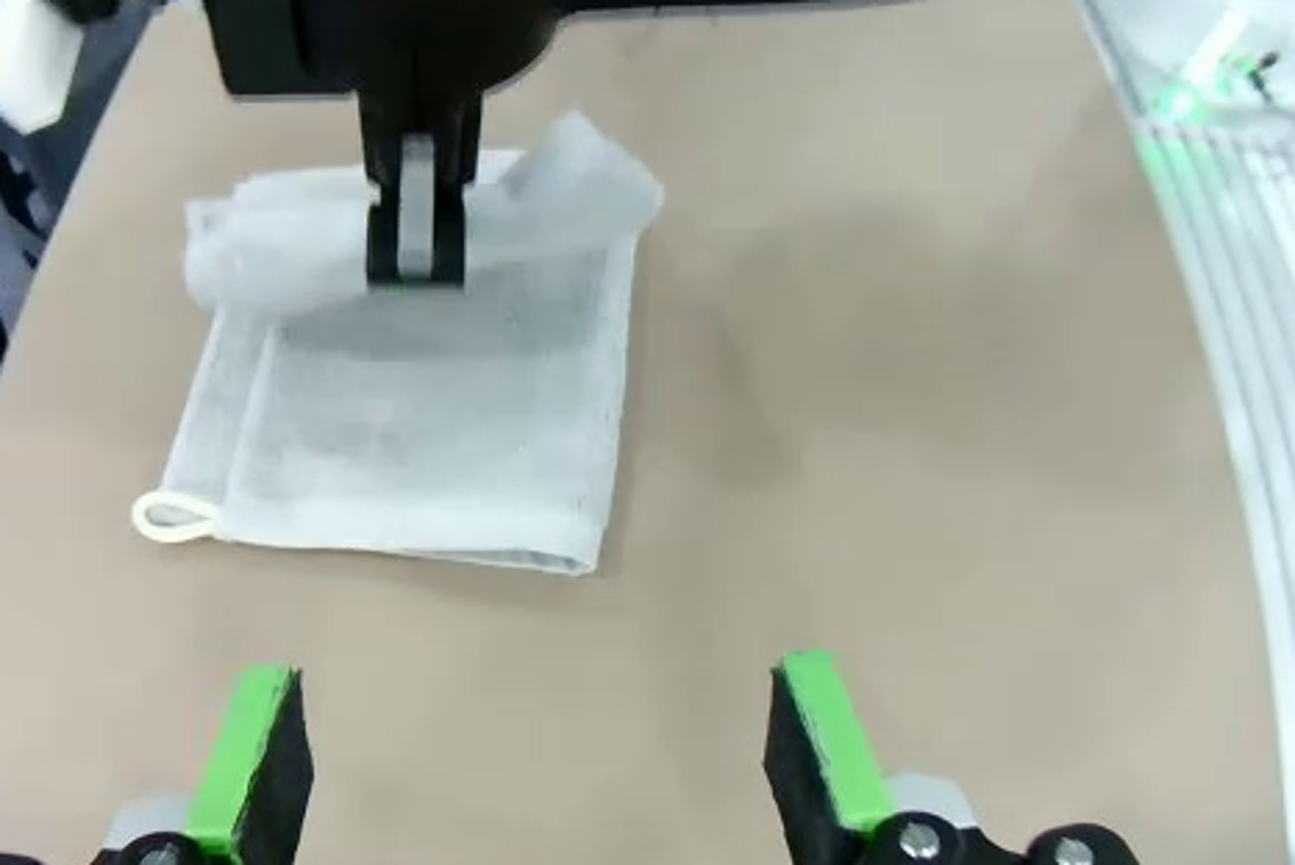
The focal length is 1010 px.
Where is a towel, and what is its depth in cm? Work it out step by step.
Location: (396, 421)
Edges: (216, 316), (626, 348)
Apparent size = sqrt((626 - 216)**2 + (348 - 316)**2) = 411 px
Physical size ~ 18.8 cm
Depth = focal length * physical size / apparent size = 1010 * 18.8 / 411 = 46.2 cm
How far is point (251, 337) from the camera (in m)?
0.443
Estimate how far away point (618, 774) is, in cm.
35.0
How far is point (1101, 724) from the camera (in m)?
0.348
